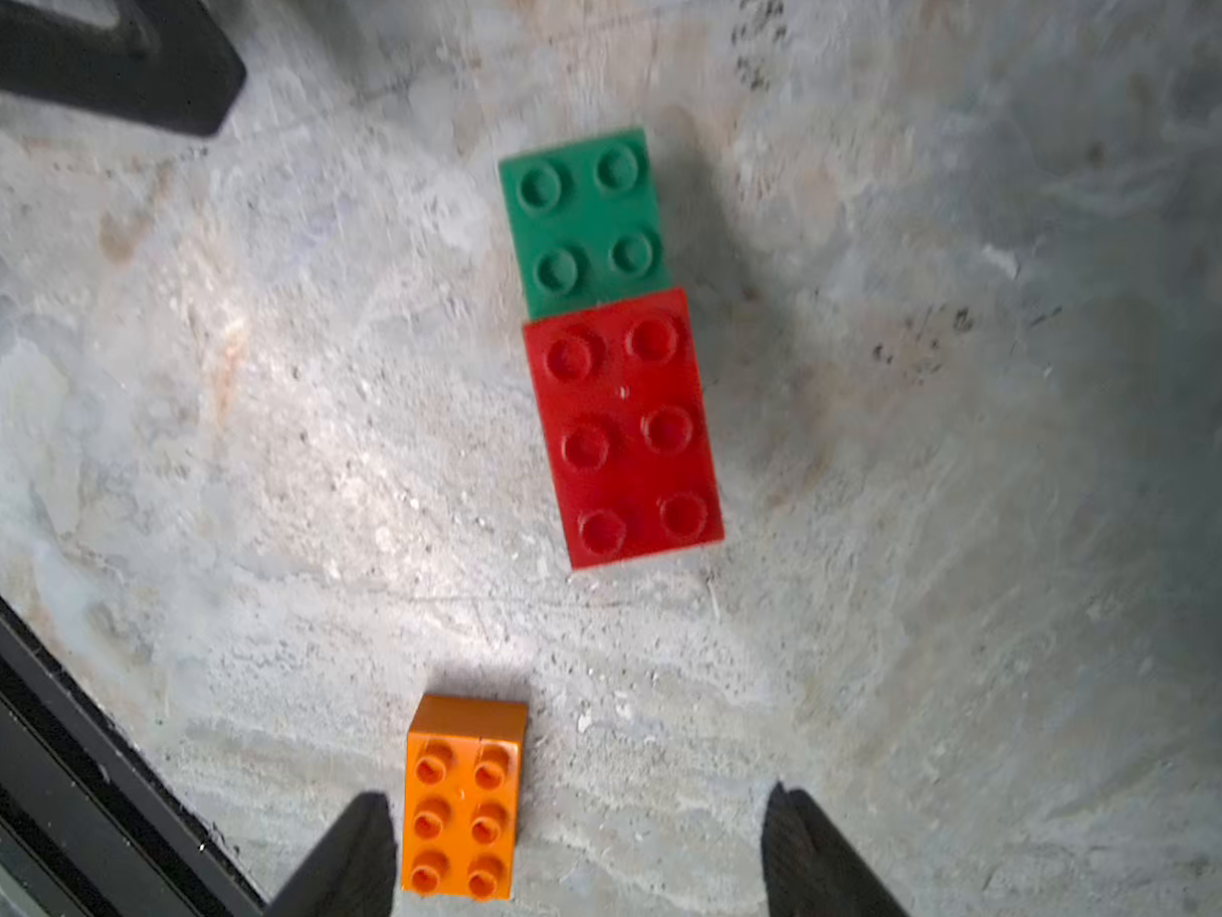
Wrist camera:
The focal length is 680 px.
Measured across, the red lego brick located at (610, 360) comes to 0.031 m.
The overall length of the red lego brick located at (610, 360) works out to 0.046 m.
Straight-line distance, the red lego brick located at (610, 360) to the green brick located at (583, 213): 0.033 m.
